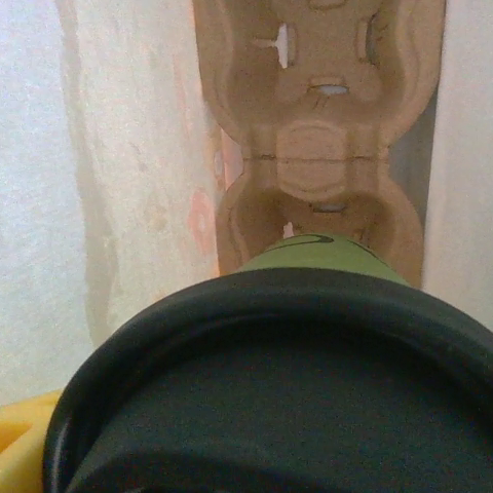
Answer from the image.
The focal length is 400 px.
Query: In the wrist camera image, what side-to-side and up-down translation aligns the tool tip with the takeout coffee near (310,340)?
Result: 0.2 centimeters to the right; 3.2 centimeters up
